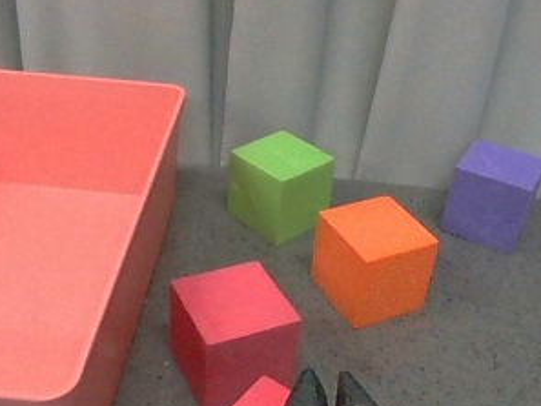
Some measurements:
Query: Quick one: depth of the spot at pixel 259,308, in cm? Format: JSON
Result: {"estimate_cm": 42.1}
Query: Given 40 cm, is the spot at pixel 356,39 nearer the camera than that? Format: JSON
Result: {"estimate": false}
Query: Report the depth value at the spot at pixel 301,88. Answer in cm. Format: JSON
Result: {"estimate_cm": 64.3}
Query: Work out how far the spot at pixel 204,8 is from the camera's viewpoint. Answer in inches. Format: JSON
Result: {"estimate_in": 24.4}
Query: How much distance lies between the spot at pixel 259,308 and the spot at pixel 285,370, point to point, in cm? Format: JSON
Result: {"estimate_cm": 4.5}
